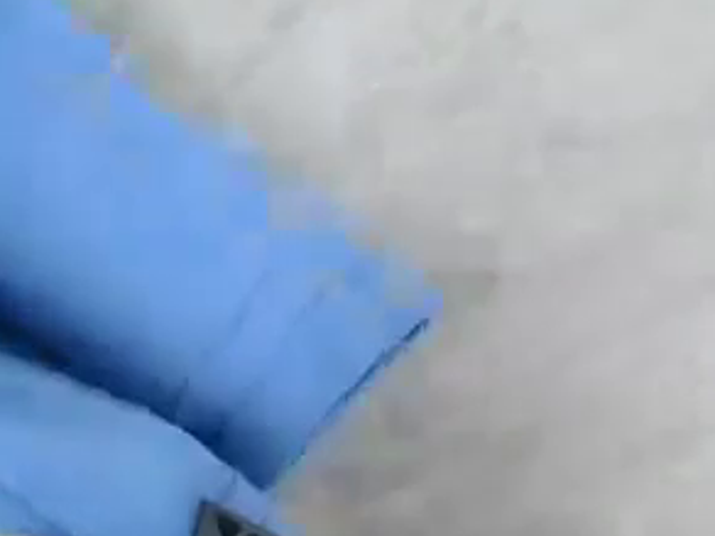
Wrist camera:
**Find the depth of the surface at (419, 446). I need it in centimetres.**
29.2

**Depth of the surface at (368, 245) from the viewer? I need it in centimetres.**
30.1

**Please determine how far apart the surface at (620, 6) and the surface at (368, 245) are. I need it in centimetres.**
12.0

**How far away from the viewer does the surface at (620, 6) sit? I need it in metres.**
0.356

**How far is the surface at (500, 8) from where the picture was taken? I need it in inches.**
13.3

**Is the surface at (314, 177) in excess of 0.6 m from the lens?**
no

